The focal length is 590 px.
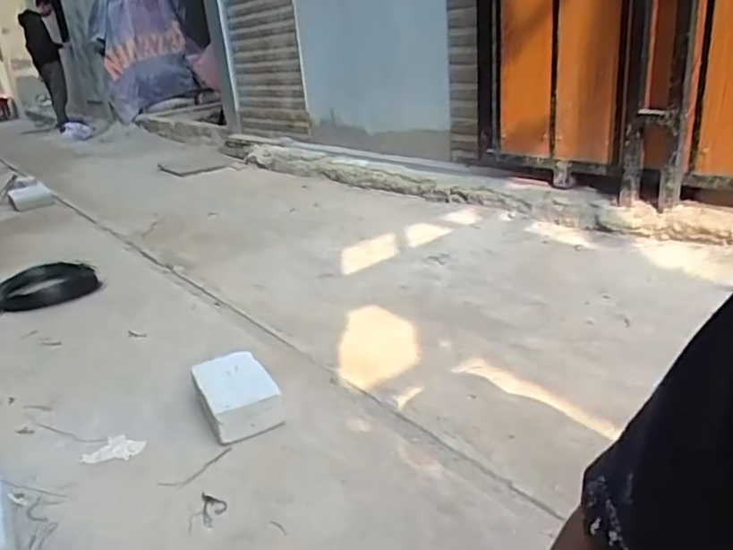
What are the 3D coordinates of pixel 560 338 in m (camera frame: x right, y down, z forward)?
(0.395, 0.129, 1.236)

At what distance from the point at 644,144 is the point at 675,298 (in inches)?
18.51

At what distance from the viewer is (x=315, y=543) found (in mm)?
803

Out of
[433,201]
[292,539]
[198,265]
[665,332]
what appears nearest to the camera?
[292,539]

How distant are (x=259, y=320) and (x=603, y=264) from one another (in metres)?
0.865

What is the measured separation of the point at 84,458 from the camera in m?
1.018

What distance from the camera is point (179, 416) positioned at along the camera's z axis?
1092 millimetres

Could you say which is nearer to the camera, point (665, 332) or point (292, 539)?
point (292, 539)

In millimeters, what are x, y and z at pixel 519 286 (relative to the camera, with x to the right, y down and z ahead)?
(372, 27, 1473)

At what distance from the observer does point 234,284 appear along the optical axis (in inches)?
66.18

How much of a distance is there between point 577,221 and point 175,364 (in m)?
1.173

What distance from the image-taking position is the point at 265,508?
0.872m

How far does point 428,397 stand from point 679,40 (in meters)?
1.085

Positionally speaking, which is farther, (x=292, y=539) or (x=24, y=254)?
(x=24, y=254)

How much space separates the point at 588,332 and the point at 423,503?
22.63 inches

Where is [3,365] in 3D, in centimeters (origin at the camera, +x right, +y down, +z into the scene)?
(-84.6, 21.0, 133.3)

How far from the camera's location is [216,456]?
98.1cm

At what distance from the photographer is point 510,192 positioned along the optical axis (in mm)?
1967

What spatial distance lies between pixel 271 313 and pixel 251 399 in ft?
1.476

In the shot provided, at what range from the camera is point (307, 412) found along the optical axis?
104.5 centimetres

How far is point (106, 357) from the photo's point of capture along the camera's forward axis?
136.5 cm

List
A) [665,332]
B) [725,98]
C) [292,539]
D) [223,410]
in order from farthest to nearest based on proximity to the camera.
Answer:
[725,98]
[665,332]
[223,410]
[292,539]

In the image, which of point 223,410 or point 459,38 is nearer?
point 223,410
